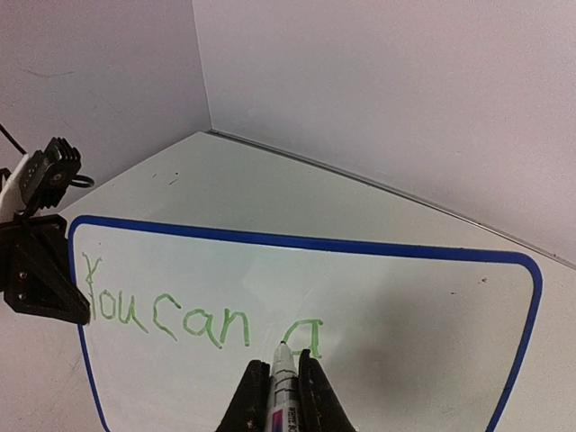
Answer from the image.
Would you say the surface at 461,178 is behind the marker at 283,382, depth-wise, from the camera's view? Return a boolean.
True

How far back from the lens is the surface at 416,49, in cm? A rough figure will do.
About 38 cm

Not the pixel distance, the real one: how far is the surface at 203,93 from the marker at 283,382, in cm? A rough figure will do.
About 78 cm

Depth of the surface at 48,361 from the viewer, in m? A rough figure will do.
About 0.28 m

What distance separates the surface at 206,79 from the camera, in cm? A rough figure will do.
About 72 cm

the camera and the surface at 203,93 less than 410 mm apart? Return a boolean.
False

